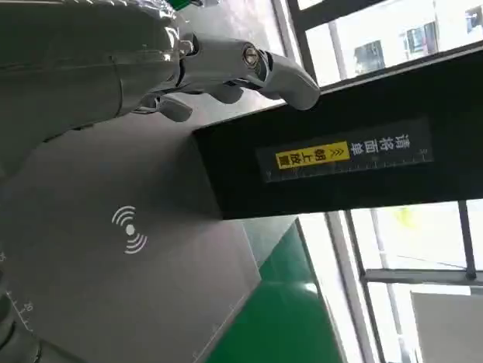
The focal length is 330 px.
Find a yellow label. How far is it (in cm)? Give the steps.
Location: (326, 153)
Edges: (277, 162), (347, 150)
Size in pixels = √((347 - 277)² + (162 - 150)²) = 71 px
Physical size ≈ 8.8 cm
Depth = focal length · physical size / size in pixels = 330 · 8.8 / 71 = 40.9 cm
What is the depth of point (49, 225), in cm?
29.2
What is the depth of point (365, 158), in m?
0.372
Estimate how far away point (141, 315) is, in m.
0.360
